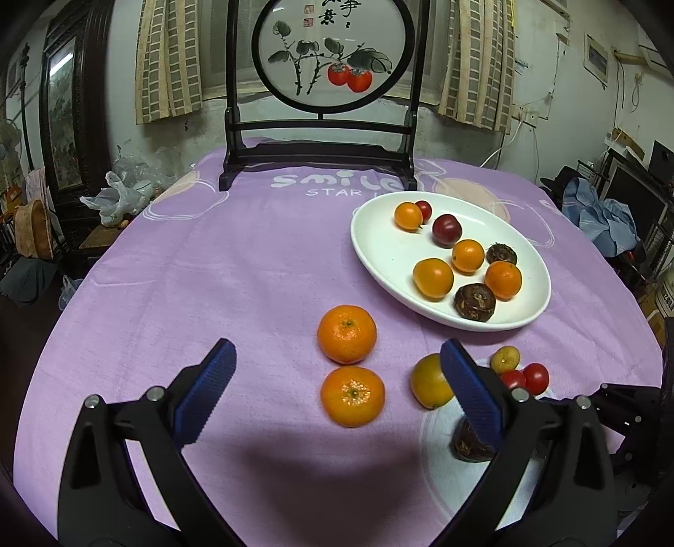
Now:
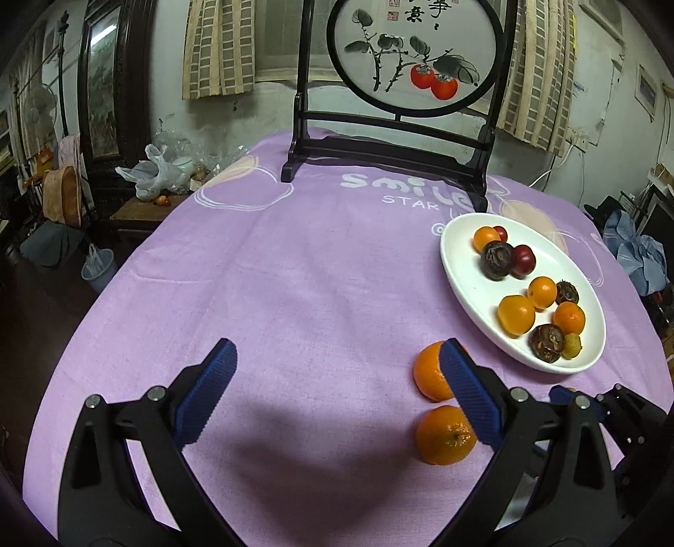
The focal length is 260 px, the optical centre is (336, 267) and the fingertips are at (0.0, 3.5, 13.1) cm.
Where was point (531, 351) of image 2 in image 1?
[456, 312]
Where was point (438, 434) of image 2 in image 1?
[335, 392]
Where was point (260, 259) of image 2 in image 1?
[194, 257]
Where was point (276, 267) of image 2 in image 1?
[207, 262]
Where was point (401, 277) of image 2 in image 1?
[318, 259]
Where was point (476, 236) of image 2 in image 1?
[396, 213]
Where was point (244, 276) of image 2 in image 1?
[181, 273]
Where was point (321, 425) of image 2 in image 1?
[236, 389]
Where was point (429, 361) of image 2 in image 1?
[325, 324]
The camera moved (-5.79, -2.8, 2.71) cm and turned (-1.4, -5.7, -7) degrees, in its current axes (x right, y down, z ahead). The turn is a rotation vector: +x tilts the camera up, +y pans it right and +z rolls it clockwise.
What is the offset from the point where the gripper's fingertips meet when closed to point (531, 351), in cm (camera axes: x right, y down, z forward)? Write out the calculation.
In image 1: (456, 312)
Lens distortion: too large to triangulate
Depth by eye ≈ 19.1 cm
Right of the camera ≈ 19.1 cm
Down from the camera ≈ 8.2 cm
Offset = (right, down, depth) - fingertips = (19.1, 8.2, 19.1) - (0.0, 3.5, 13.1) = (19.1, 4.7, 6.0) cm
Would the fingertips close on that exact spot? no
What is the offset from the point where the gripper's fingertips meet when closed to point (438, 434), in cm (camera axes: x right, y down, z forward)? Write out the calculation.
In image 1: (335, 392)
Lens distortion: too large to triangulate
Depth by eye ≈ 12.7 cm
Right of the camera ≈ 6.3 cm
Down from the camera ≈ 10.3 cm
Offset = (right, down, depth) - fingertips = (6.3, 10.3, 12.7) - (0.0, 3.5, 13.1) = (6.3, 6.8, -0.4) cm
Would the fingertips close on that exact spot? no
